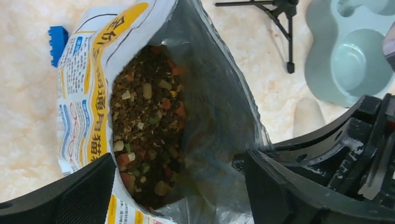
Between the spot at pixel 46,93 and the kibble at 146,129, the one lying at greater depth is the spot at pixel 46,93.
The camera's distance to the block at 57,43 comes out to 40.2 cm.
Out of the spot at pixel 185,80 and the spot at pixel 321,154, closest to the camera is the spot at pixel 321,154.
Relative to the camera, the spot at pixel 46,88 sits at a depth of 42.8 cm.
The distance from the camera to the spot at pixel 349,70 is 53.2 cm.
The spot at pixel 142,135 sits 33.3 cm from the camera.
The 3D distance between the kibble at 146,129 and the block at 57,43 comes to 21.4 cm.
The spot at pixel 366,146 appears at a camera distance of 14.2 cm.
